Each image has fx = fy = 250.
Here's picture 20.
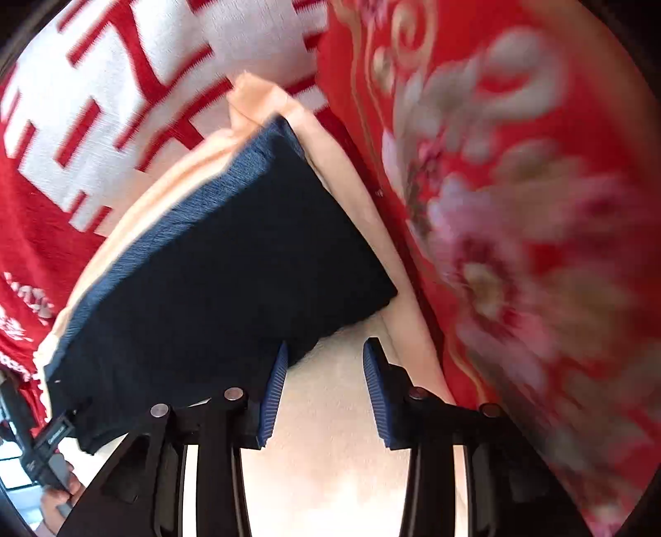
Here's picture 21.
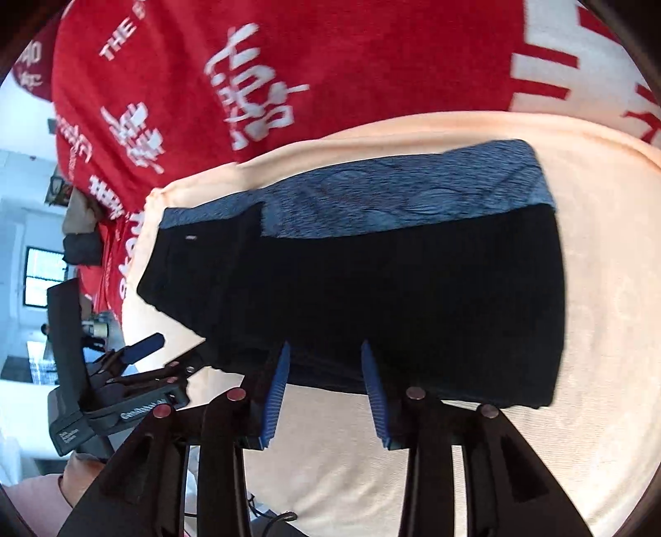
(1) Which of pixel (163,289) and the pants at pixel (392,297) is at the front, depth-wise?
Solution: pants at pixel (392,297)
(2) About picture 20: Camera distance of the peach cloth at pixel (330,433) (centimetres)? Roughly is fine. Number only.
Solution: 13
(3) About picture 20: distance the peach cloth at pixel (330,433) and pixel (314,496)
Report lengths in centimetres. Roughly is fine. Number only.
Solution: 5
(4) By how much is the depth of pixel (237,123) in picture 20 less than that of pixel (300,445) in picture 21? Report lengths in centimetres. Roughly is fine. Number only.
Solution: 3
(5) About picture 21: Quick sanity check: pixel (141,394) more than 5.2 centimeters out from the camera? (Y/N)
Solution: Y
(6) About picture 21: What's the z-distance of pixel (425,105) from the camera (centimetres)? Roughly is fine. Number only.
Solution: 16
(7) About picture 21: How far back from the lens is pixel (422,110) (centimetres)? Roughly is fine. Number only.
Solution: 17
